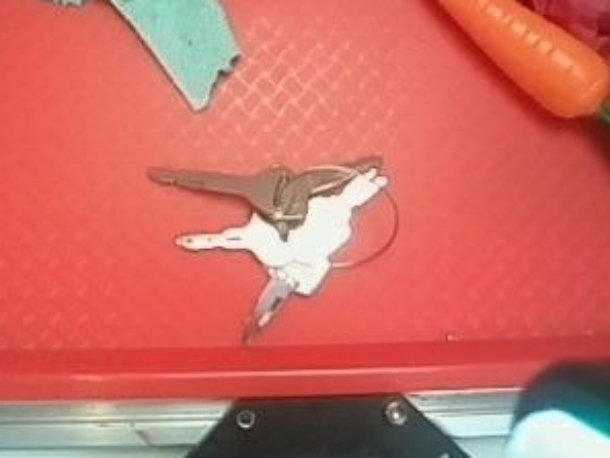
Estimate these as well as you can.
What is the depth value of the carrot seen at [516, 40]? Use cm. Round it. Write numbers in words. twenty-seven centimetres
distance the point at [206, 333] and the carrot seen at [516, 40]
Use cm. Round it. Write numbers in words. eighteen centimetres
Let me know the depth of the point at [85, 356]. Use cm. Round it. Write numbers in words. twenty-eight centimetres
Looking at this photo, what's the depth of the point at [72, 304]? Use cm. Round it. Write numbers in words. twenty-eight centimetres
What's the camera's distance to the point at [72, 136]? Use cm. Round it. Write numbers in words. twenty-eight centimetres
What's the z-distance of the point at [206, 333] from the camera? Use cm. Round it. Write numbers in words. twenty-nine centimetres
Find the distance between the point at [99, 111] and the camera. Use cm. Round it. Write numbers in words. twenty-nine centimetres
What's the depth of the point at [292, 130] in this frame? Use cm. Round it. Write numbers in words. twenty-nine centimetres
